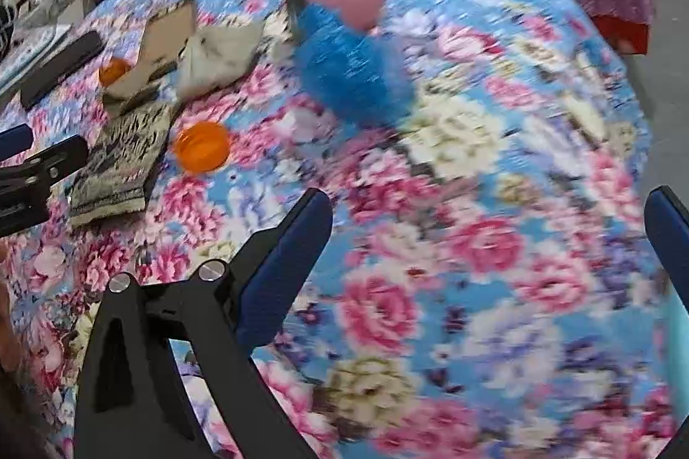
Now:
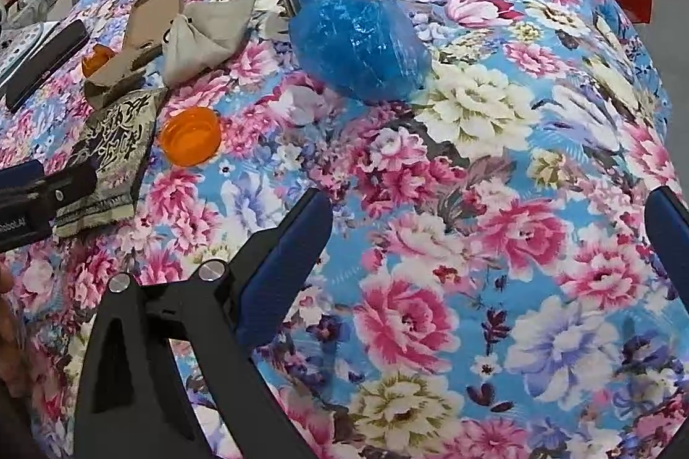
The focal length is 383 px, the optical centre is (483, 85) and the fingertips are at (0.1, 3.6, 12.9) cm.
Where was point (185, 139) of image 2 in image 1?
[197, 149]
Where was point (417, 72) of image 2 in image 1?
[405, 101]
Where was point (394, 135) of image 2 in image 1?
[382, 155]
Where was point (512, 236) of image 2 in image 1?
[476, 246]
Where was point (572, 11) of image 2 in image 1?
[554, 47]
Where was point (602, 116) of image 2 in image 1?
[567, 145]
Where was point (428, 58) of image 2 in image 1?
[416, 89]
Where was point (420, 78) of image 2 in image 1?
[407, 106]
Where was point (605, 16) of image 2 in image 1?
[588, 51]
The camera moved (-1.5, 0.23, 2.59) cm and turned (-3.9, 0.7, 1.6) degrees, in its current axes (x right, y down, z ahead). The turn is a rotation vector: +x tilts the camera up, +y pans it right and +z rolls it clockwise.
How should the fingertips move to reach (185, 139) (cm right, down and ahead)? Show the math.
In image 1: (197, 149)
Lens distortion: too large to triangulate
Depth ~ 16.9 cm
Right of the camera ~ -17.2 cm
Down from the camera ~ 3.1 cm
From the fingertips = (right, down, depth) - fingertips = (-17.2, 3.1, 16.9) - (0.1, 3.6, 12.9) = (-17.3, -0.5, 4.0) cm
Between the fingers? no
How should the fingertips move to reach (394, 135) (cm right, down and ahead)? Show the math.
In image 1: (382, 155)
Lens distortion: too large to triangulate
Depth ~ 18.6 cm
Right of the camera = (x - centre x) * depth / focal length = (394 - 483) * 18.6 / 383 = -4.3 cm
Down from the camera = (y - centre y) * depth / focal length = (135 - 85) * 18.6 / 383 = 2.4 cm
From the fingertips = (right, down, depth) - fingertips = (-4.3, 2.4, 18.6) - (0.1, 3.6, 12.9) = (-4.4, -1.2, 5.7) cm
Between the fingers? no
